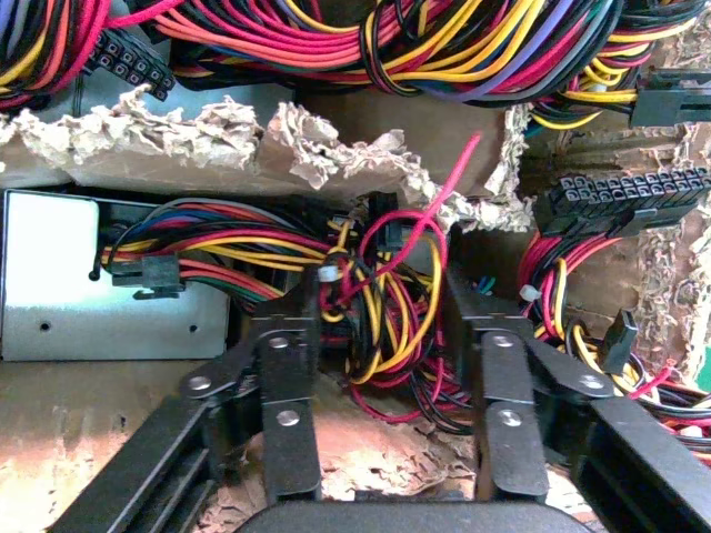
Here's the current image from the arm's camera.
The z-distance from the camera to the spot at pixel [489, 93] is 11.7 centimeters.
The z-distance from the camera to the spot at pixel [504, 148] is 14.2 centimeters.
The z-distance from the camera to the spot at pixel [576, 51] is 10.2 centimeters.
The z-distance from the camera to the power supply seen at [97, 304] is 17.8 centimeters.
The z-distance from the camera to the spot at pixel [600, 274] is 18.4 centimeters.
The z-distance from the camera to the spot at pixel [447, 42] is 12.6 centimeters.
